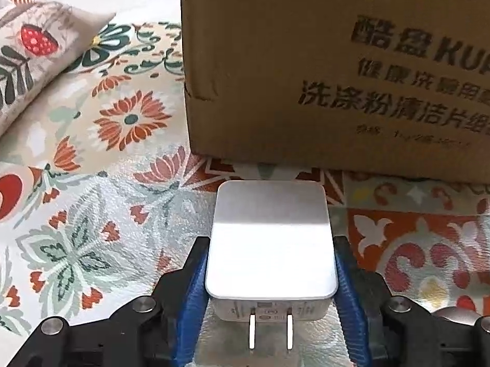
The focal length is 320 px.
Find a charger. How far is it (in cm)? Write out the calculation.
Position in the image: (269, 269)
Endpoints: (207, 264), (335, 265)
Apparent span = √((335 - 207)² + (265 - 264)²) = 128 px
Actual span ≈ 4.1 cm
Distance = focal length · actual span / apparent span = 320 · 4.1 / 128 = 10.2 cm
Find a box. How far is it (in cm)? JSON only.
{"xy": [368, 25], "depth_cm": 11.0}
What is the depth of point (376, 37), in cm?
11.3
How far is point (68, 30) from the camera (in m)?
0.211
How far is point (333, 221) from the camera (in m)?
0.165
